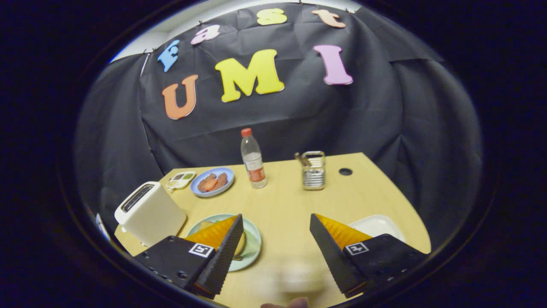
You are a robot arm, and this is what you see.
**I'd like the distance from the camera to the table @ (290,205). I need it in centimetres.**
38.5cm

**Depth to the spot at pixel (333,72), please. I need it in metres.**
0.560m

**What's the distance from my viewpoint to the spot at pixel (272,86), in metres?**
0.647m

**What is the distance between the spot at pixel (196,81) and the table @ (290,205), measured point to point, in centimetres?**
94.0cm

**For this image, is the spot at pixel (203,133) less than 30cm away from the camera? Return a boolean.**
false

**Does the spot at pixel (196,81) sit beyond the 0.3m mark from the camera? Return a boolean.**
true

